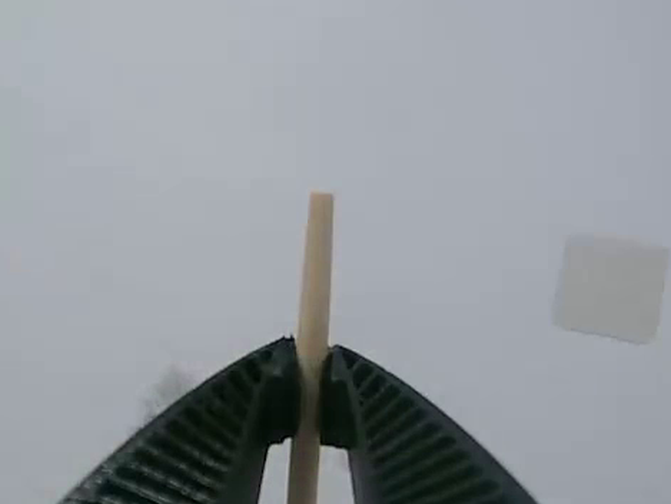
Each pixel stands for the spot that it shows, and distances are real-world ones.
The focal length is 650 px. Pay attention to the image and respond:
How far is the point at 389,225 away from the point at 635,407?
0.552ft

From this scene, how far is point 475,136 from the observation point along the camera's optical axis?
0.392m

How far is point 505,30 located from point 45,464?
15.56 inches

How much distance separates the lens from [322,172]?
406 millimetres

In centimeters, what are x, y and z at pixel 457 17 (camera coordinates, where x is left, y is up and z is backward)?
(-7.6, 14.7, -40.1)

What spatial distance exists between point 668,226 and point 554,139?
79 millimetres

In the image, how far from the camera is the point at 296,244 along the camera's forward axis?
15.89 inches

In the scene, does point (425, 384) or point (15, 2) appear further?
point (15, 2)

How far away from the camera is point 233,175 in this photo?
415 millimetres

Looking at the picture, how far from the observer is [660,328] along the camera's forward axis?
360 mm

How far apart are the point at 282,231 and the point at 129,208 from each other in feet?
0.346

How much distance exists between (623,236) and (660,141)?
5.9cm

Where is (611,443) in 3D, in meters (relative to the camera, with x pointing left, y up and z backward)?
(-0.150, -0.103, -0.361)

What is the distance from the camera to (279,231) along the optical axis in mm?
406

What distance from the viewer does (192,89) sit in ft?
1.401

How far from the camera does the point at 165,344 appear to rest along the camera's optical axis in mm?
414

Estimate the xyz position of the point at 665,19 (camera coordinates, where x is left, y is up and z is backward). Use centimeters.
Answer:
(-19.3, 13.6, -37.4)

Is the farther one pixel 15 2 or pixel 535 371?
pixel 15 2

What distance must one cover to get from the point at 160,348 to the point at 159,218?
0.083m

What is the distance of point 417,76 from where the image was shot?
40.2 cm
